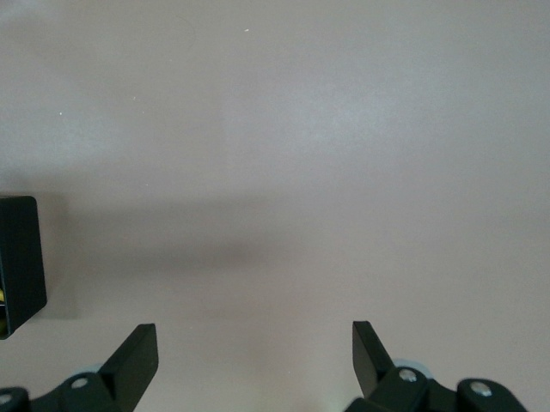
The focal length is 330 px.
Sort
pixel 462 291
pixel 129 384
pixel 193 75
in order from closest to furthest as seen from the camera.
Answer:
pixel 129 384
pixel 193 75
pixel 462 291

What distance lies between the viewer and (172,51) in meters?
0.570

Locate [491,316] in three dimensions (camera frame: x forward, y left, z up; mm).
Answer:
(631, -412, -209)

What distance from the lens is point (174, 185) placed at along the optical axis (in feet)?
2.005

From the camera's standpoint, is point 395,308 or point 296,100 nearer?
point 296,100

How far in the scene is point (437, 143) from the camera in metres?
0.580

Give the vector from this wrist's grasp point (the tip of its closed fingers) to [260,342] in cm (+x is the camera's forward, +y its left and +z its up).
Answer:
(49.5, 2.2, -20.8)

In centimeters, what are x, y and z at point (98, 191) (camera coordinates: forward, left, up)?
(61.8, 33.4, 2.9)

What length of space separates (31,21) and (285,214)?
55.3 centimetres

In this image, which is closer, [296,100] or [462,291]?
[296,100]

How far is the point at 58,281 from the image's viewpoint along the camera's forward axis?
0.652m

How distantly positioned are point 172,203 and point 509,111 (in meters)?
0.617

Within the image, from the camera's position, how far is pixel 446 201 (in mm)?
597

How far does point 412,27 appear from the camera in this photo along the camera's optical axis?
549 mm

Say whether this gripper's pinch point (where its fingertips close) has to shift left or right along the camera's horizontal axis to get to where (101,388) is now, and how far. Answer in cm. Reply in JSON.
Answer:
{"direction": "left", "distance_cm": 4.4}

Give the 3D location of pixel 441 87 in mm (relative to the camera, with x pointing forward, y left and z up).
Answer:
(564, -280, 204)

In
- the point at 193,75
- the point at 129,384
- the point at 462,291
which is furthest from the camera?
the point at 462,291

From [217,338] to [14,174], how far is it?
497 mm

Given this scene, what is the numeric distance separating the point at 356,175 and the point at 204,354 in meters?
0.464

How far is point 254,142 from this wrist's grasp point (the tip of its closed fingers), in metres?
0.464

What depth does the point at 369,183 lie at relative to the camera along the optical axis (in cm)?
59.7

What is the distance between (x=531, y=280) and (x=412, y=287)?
221 millimetres

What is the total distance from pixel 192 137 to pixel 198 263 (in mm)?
235

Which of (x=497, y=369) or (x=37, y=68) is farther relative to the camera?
(x=497, y=369)

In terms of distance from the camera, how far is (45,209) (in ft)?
2.055

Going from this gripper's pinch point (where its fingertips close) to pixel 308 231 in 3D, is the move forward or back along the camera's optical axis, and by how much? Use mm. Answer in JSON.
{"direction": "forward", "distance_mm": 452}

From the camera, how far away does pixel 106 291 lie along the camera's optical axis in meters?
0.652
